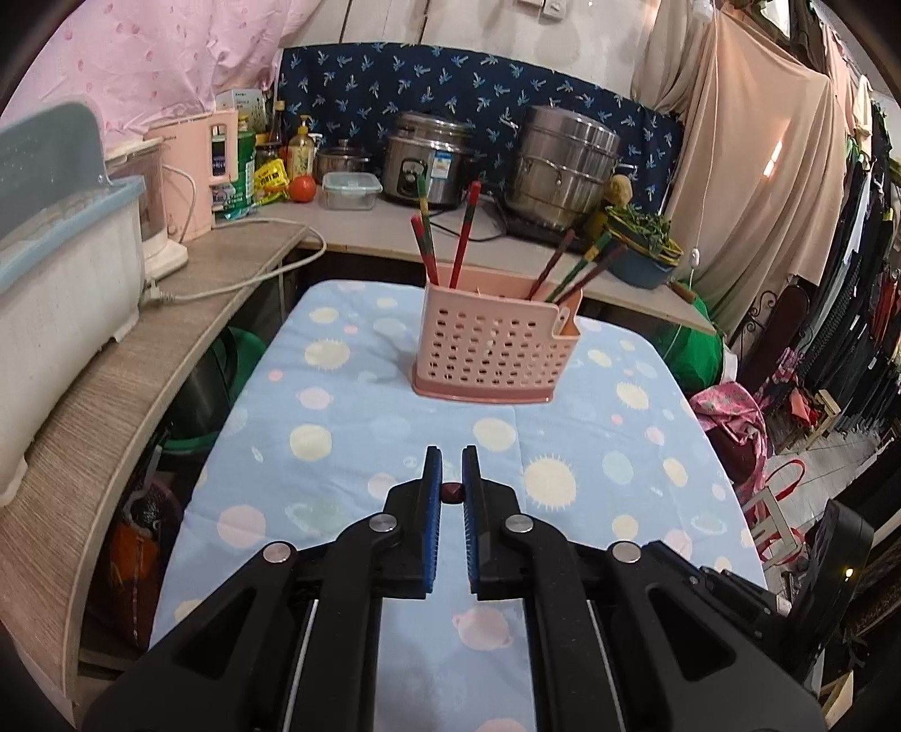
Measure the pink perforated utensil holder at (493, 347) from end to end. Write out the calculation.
True span ≈ 15.9 cm
Edges: (488, 402), (508, 273)
Apparent span = √((508 - 488)² + (402 - 273)²) = 131 px
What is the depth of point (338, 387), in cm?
40.1
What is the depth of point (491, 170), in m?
1.082
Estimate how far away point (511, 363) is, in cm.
39.3
